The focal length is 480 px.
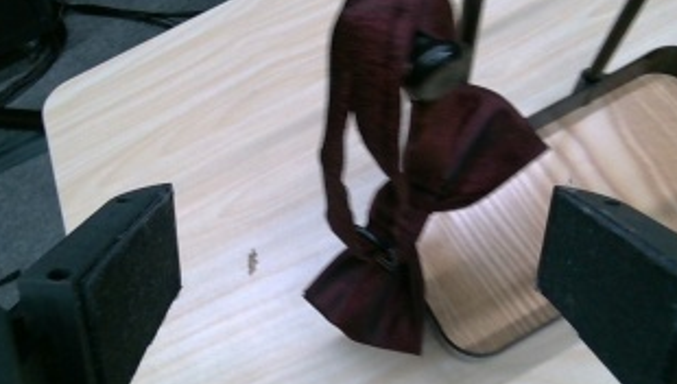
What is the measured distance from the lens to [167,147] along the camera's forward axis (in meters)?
0.333

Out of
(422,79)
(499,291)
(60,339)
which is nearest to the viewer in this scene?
(60,339)

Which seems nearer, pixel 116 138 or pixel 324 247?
pixel 324 247

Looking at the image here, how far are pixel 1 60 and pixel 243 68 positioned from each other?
1222 mm

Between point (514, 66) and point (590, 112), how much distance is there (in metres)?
0.060

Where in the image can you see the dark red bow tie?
(398,201)

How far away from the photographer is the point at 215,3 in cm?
130.9

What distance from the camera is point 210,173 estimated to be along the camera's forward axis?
1.040 feet

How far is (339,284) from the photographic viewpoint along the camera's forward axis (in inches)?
8.56

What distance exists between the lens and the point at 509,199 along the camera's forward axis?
262 mm

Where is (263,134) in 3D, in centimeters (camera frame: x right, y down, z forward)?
(-5.1, -3.9, 32.4)

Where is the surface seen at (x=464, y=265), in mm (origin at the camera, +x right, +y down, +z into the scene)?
(66, 39, 251)

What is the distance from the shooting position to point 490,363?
0.239 meters

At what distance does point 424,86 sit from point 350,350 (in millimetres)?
192

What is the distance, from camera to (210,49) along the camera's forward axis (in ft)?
1.206

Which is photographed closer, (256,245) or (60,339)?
(60,339)

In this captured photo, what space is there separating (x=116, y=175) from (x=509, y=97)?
0.269m

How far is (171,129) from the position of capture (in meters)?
0.339
